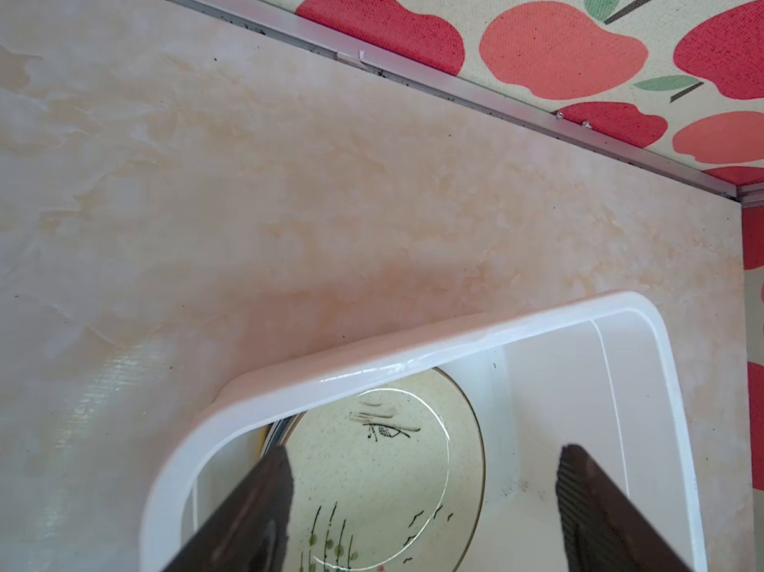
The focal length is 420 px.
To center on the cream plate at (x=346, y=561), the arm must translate left.
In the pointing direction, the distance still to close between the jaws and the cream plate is 11.3 centimetres.
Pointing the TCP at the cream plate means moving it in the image down.
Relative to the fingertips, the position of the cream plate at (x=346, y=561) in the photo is lower.
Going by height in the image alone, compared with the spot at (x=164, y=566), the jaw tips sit higher.
